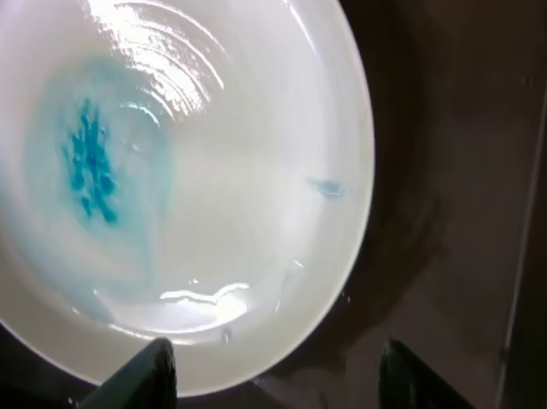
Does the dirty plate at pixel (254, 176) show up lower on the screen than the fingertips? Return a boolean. false
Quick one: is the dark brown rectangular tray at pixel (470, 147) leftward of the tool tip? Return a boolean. false
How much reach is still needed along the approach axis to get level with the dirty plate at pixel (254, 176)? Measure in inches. 3 in
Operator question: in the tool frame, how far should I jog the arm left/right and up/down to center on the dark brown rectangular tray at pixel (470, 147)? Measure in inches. right by 2 in and up by 1 in
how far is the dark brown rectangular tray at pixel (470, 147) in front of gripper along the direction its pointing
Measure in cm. 6 cm
